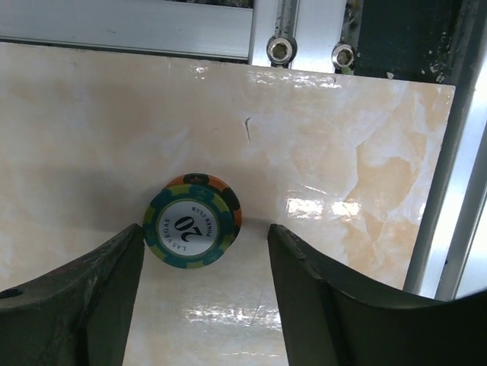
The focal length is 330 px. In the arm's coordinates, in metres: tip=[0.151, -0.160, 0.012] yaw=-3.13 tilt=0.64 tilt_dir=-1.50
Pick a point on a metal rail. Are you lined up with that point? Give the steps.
Metal rail: pixel (471, 137)
Spot straight below the gripper: (207, 230)
Gap right in the picture: about 0.114 m
Gap up in the picture: about 0.044 m
Picture right, in the arm's axes = (cos(yaw), sin(yaw)) = (cos(-3.13), sin(-3.13)) = (-1.000, -0.012)
Picture up, in the arm's axes = (-sin(yaw), cos(yaw)) = (0.012, -1.000)
Move = gap right * picture right + gap up * picture up = 0.114 * (-1.000, -0.012) + 0.044 * (0.012, -1.000) = (-0.113, -0.045) m
Goal = tip + move = (0.151, -0.160) + (-0.113, -0.045) = (0.038, -0.205) m
Distance to move = sqrt((-0.113)^2 + (-0.045)^2) = 0.122 m
Lined up (within 0.02 m)? 0.122 >= 0.02, so no
